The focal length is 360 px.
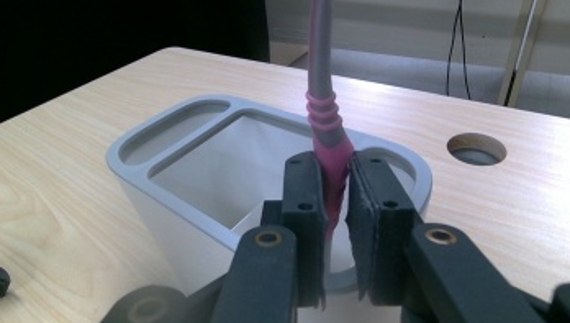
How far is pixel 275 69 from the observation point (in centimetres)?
51.8

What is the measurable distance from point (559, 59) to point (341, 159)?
1481 mm

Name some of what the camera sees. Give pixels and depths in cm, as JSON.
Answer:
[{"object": "toothbrush", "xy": [323, 112], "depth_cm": 8.9}]

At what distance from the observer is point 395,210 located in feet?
0.237

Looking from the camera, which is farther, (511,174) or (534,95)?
(534,95)

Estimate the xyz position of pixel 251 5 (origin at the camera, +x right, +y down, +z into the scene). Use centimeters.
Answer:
(-12.6, -59.1, 135.2)

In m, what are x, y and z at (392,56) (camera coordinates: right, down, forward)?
(0.488, -0.476, 1.591)

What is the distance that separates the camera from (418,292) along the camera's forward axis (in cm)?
7.0

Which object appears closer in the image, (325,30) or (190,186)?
(325,30)

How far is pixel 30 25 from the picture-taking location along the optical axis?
2.935 ft

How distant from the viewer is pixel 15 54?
0.885m

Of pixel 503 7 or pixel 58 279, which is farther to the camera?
pixel 503 7

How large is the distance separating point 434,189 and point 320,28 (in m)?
0.231

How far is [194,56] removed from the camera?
0.608 metres

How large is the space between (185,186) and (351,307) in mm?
127

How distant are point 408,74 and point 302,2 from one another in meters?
0.597

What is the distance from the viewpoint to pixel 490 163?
1.015 ft

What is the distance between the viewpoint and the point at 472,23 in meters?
1.279
